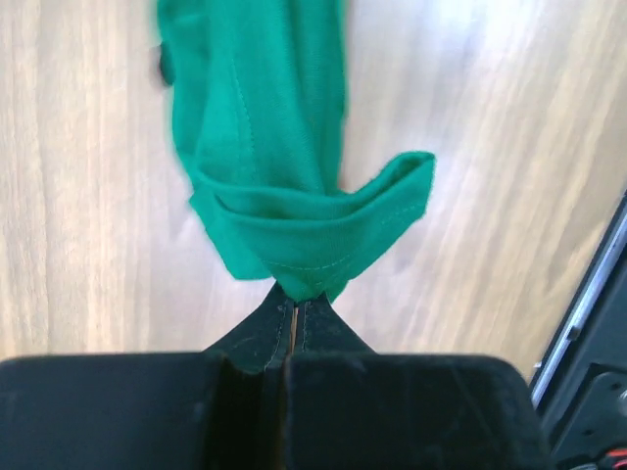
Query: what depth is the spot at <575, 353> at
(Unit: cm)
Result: 25.0cm
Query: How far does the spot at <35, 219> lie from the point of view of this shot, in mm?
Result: 226mm
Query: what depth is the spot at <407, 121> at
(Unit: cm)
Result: 20.3cm
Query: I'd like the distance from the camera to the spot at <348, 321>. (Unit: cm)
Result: 24.5cm
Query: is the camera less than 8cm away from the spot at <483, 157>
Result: No
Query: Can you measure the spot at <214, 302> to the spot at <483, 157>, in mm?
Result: 180mm
